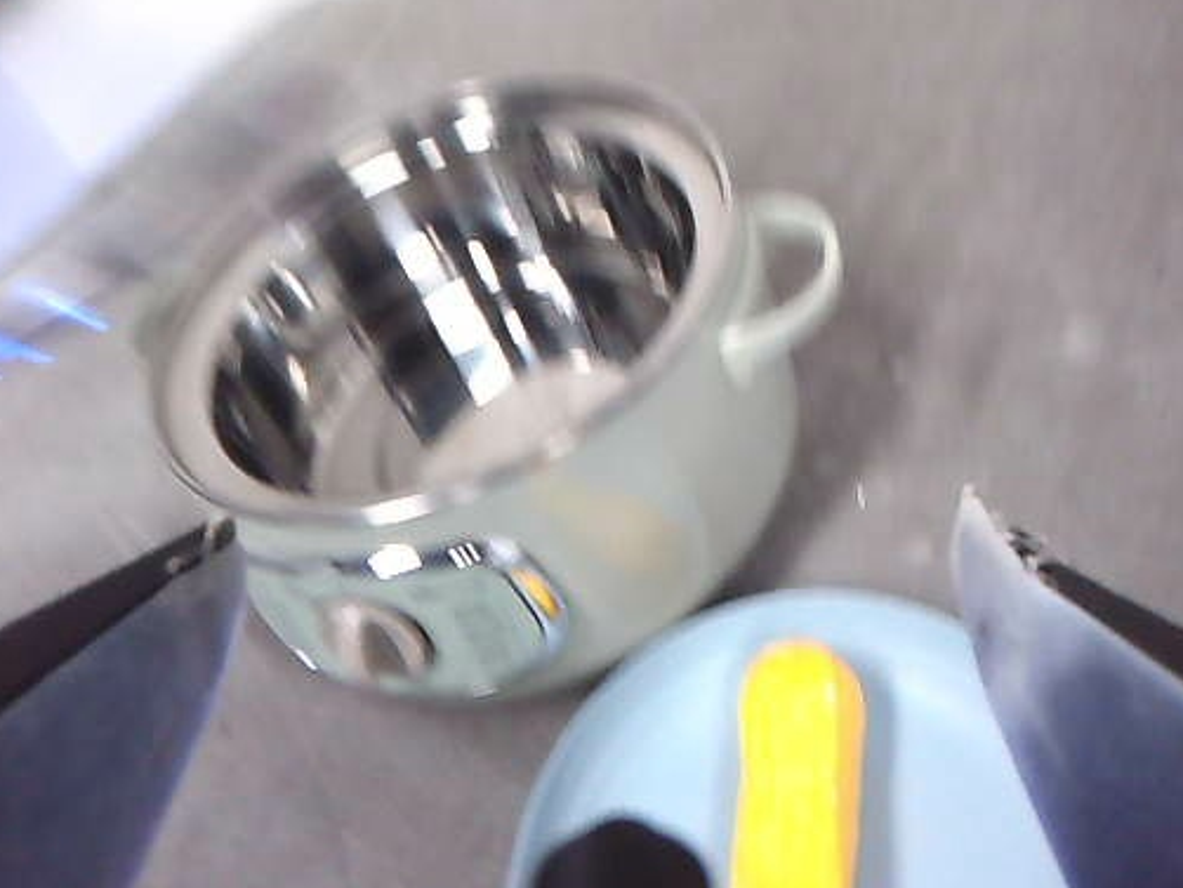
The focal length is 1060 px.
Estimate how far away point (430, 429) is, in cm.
51.4
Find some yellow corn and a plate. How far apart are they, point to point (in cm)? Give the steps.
Yellow corn: at (804, 698), depth: about 34.7 cm
Plate: at (950, 837), depth: about 33.8 cm
Offset across the image: about 6.1 cm
Depth offset = 34.7 - 33.8 = 0.9 cm
Straight-line distance = sqrt(offset across the image^2 + depth offset^2) = sqrt(6.1^2 + 0.9^2) = 6.2 cm
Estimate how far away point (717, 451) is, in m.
0.374
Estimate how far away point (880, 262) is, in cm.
53.9
